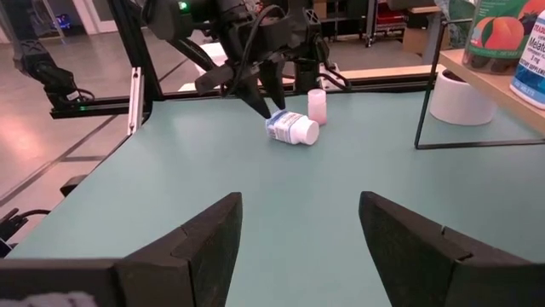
distance from camera to the bottle seen at (290, 127) (cm)	45.9
